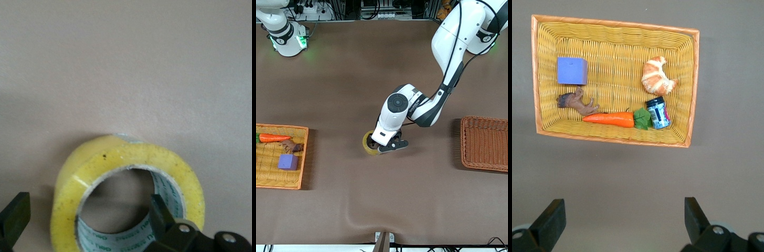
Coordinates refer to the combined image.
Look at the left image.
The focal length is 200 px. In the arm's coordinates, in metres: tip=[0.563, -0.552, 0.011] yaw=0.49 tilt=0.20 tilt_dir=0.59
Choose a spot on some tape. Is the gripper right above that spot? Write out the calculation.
Tape: at (91, 173)
Spot straight below the gripper: (89, 201)
Gap right in the image ≈ -0.003 m
Gap up in the image ≈ 0.038 m
Image right, in the arm's axes = (cos(yaw), sin(yaw)) = (cos(0.49), sin(0.49)) = (0.882, 0.471)
Image up, in the arm's axes = (-sin(yaw), cos(yaw)) = (-0.471, 0.882)
Move = gap right * image right + gap up * image up = -0.003 * (0.882, 0.471) + 0.038 * (-0.471, 0.882) = (-0.021, 0.032) m
Goal = tip + move = (0.563, -0.552) + (-0.021, 0.032) = (0.542, -0.520) m
Distance to move = sqrt((-0.021)^2 + 0.032^2) = 0.038 m
Lined up (within 0.02 m)? 0.038 >= 0.02, so no
